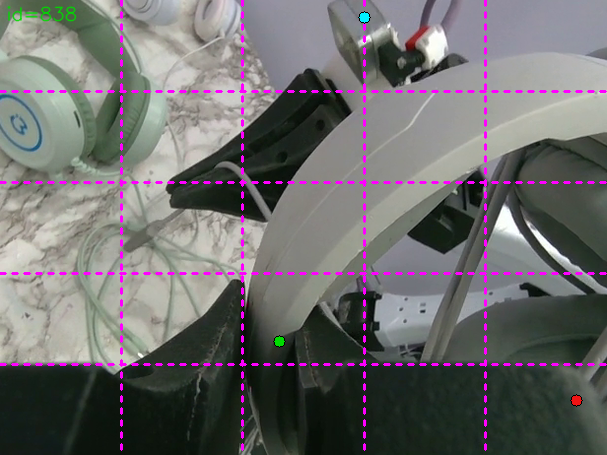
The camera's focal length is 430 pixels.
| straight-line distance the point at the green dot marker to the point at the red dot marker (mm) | 75 |
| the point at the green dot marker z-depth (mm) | 102 |
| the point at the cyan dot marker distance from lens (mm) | 253 |
